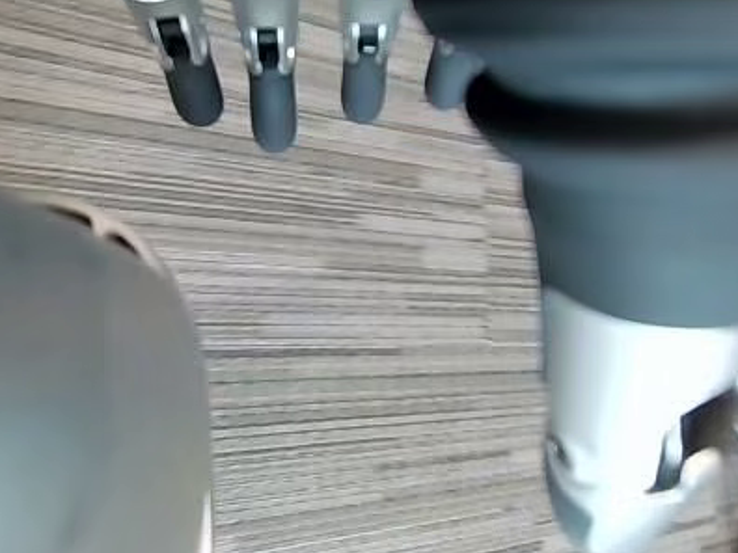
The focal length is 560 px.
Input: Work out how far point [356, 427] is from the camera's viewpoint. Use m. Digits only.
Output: 0.693
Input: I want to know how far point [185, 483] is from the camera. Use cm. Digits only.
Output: 11.9
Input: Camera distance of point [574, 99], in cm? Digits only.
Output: 5.7
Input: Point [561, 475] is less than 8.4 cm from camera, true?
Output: no
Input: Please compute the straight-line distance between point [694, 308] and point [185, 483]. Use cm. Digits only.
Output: 9.9
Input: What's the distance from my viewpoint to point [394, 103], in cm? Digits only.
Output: 76.3
